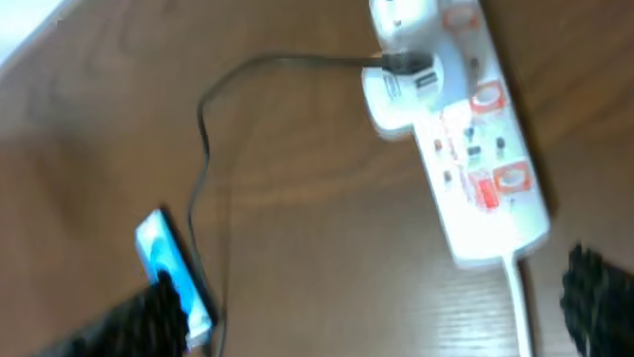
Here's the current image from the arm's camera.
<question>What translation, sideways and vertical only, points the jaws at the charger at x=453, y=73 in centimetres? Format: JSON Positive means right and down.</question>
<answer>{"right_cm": 5.3, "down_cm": -2.3}</answer>
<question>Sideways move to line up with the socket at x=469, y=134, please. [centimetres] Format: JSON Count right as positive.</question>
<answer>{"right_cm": 7.1}</answer>
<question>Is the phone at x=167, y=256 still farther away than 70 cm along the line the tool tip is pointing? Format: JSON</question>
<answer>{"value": false}</answer>
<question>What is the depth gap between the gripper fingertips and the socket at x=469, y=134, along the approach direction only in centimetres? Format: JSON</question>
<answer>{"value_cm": 16.6}</answer>
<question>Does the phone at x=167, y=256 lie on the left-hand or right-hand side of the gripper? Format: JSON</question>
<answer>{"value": "left"}</answer>
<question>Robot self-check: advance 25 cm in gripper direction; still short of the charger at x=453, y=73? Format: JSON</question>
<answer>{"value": false}</answer>
